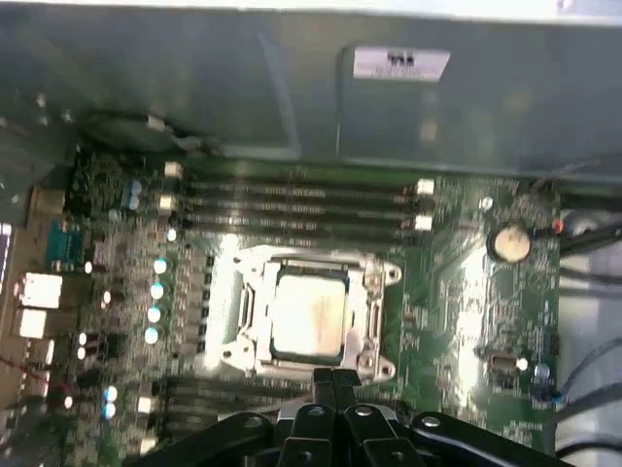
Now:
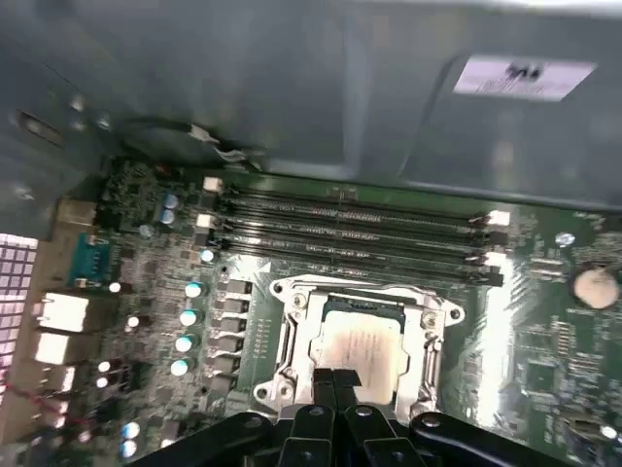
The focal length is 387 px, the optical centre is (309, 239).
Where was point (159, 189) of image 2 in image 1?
[125, 176]
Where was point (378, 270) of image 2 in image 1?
[325, 239]
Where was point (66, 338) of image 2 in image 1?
[45, 314]
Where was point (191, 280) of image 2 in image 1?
[159, 258]
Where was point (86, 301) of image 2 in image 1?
[60, 279]
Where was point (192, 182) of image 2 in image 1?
[155, 169]
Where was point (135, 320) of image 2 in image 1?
[109, 296]
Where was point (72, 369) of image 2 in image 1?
[52, 342]
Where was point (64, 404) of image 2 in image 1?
[47, 373]
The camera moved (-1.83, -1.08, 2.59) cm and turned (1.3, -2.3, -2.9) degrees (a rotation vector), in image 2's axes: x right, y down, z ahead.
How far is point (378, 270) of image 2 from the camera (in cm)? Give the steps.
Same point in image 1: (325, 239)
Lens distortion: small
With the camera's turn undone = (325, 239) rotated by (-1.3, 2.3, 2.9) degrees = (340, 249)
Parallax in x = 340 - 378 = -38 px
Pixels from centre = 340 - 309 = 31 px
Depth = (focal length * move right - pixels from centre * move ahead) / parallax = (387 * (-1.83) - 31 * 2.59) / (-38) = (-708.21 - 80.29) / (-38) = -788.5 / (-38) = 20.8 cm
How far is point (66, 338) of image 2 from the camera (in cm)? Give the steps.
Same point in image 1: (45, 314)
Lens distortion: small
With the camera's turn undone = (45, 314) rotated by (-1.3, 2.3, 2.9) degrees = (63, 308)
Parallax in y = 308 - 338 = -30 px
Pixels from centre = 308 - 239 = 69 px
Depth = (focal length * move down - pixels from centre * move ahead) / parallax = (387 * (-1.08) - 69 * 2.59) / (-30) = (-417.96 - 178.71) / (-30) = -596.67 / (-30) = 19.9 cm
